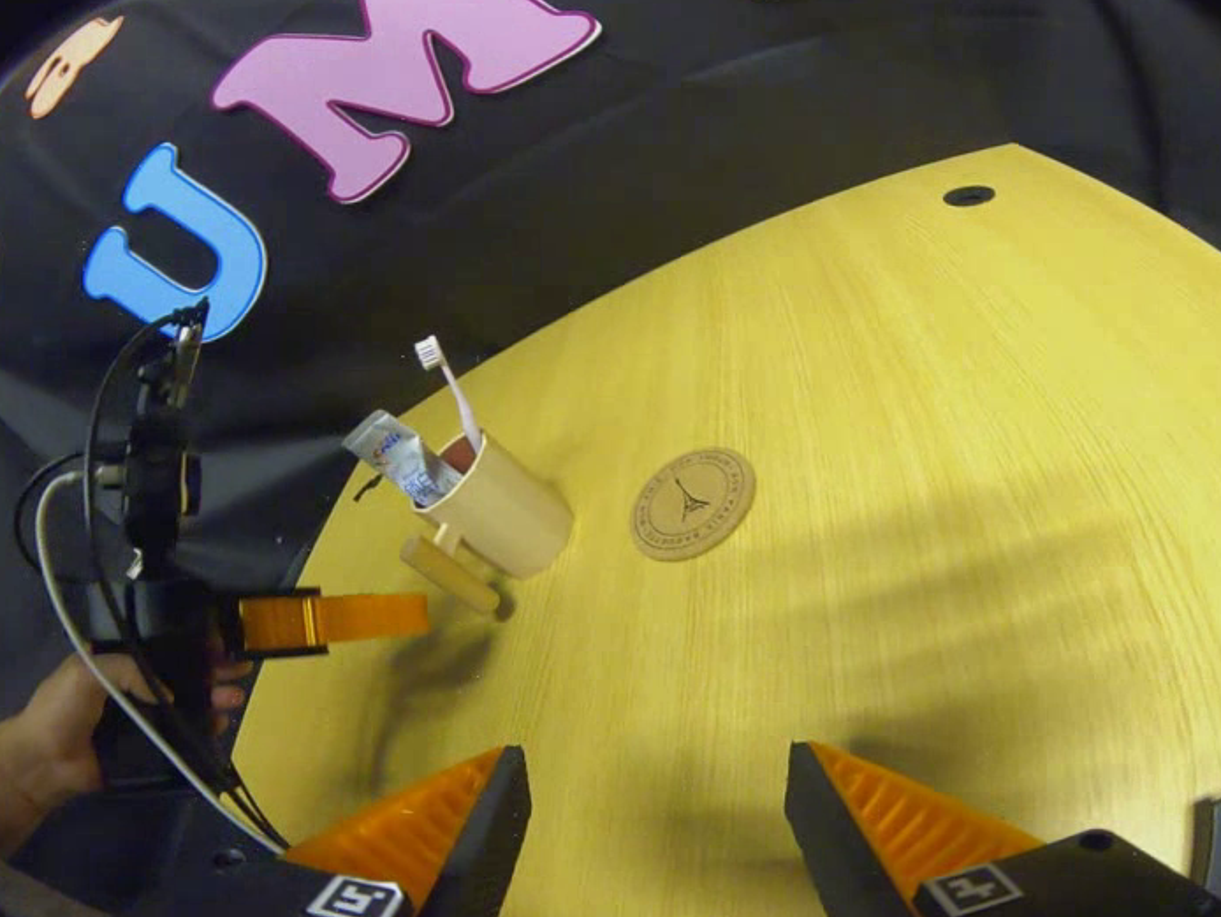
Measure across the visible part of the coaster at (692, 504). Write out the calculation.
Real span ≈ 9.4 cm
Edges: (635, 544), (749, 464)
Span in pixels = √((749 - 635)² + (544 - 464)²) = 139 px
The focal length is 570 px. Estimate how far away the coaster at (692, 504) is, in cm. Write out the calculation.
Depth = focal length · real span / span in pixels = 570 · 9.4 / 139 = 38.5 cm
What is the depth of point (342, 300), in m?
0.649
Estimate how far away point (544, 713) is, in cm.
31.9
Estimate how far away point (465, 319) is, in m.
0.714
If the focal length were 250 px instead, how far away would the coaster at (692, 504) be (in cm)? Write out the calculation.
Depth = focal length · real span / span in pixels = 250 · 9.4 / 139 = 16.9 cm
